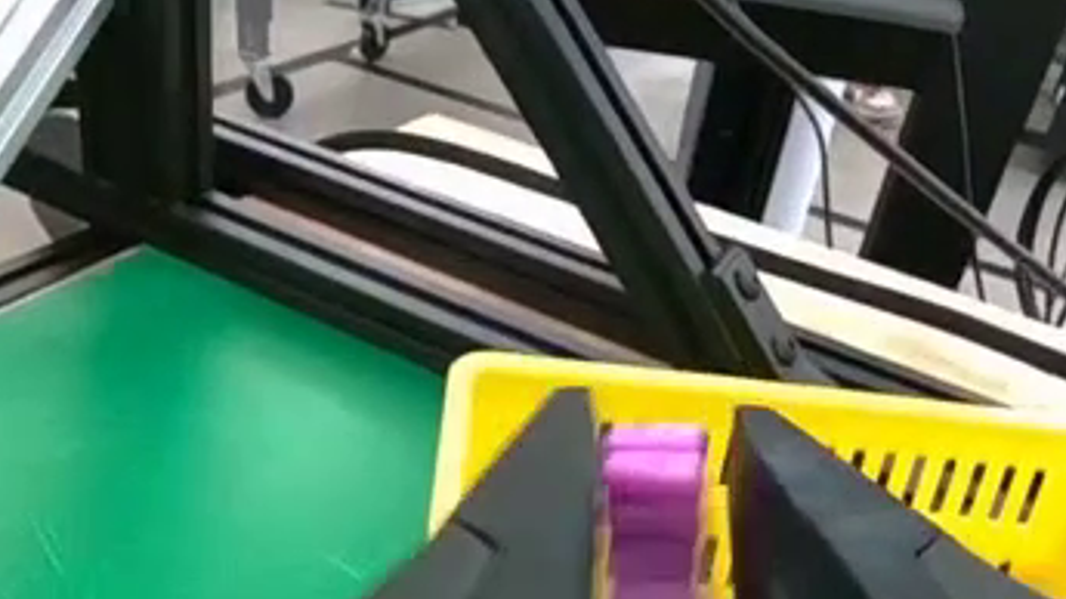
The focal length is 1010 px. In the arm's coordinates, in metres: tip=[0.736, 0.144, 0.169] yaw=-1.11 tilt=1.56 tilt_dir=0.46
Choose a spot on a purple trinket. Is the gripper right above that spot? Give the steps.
Purple trinket: pixel (650, 529)
Going straight down, the gripper lands at: (666, 450)
Gap right in the picture ≈ 0.000 m
Gap up in the picture ≈ -0.005 m
Picture right, in the arm's axes = (cos(yaw), sin(yaw)) = (cos(-1.11), sin(-1.11)) = (0.445, -0.896)
Picture up, in the arm's axes = (-sin(yaw), cos(yaw)) = (0.896, 0.445)
Move = gap right × picture right + gap up × picture up = 0.000 × (0.445, -0.896) + (-0.005) × (0.896, 0.445) = (-0.004, -0.002) m
Goal = tip + move = (0.736, 0.144) + (-0.004, -0.002) = (0.732, 0.142) m
Distance to move = √((-0.004)² + (-0.002)²) = 0.004 m
Lined up (within 0.02 m)? 0.004 < 0.02, so yes
